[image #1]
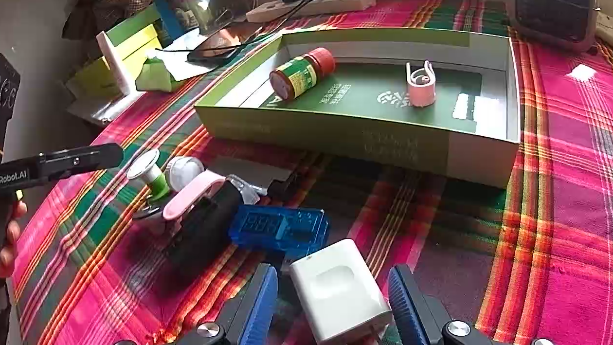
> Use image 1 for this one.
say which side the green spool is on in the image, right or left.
left
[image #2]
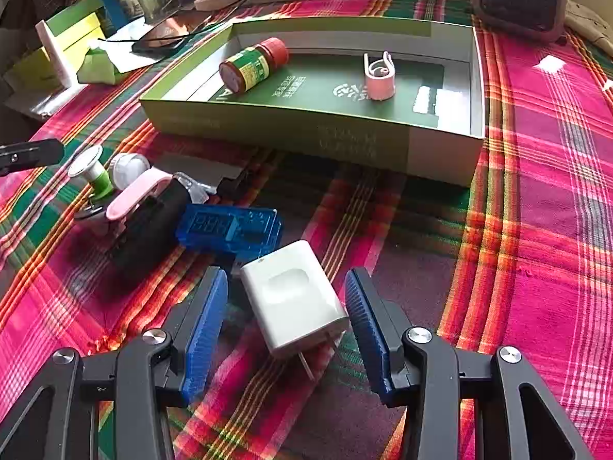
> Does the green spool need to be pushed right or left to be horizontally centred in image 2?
right
